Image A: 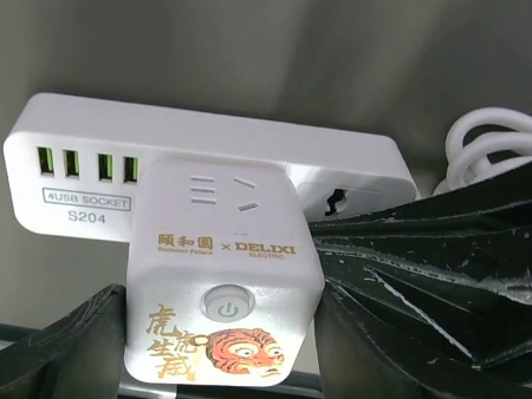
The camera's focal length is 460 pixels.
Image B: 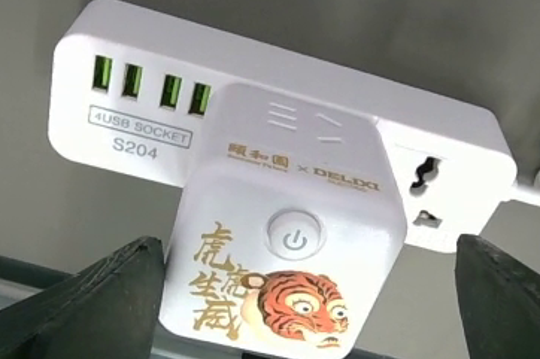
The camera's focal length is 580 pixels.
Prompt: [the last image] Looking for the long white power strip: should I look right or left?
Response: Left.

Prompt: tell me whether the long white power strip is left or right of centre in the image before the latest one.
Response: Left.

